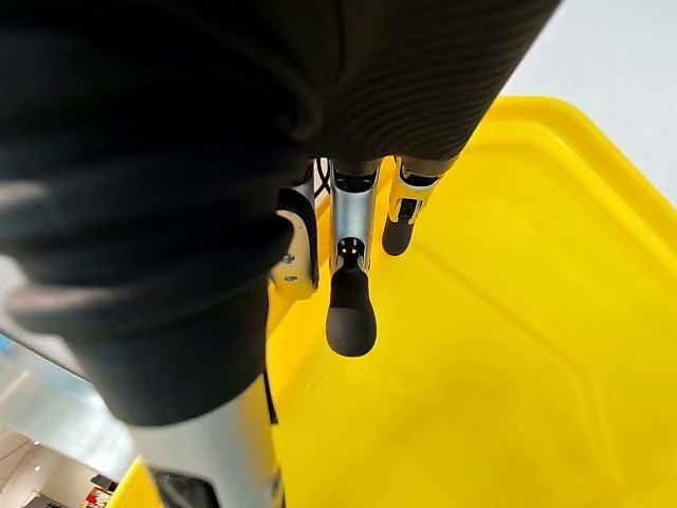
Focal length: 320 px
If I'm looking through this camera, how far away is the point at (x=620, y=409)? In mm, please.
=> 197
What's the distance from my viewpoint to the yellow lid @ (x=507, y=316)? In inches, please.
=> 7.8
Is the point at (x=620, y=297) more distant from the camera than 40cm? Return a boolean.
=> false
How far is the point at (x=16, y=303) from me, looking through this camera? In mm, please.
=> 49
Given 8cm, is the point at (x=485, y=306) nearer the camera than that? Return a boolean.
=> false
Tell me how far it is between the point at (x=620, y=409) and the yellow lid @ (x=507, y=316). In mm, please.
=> 92
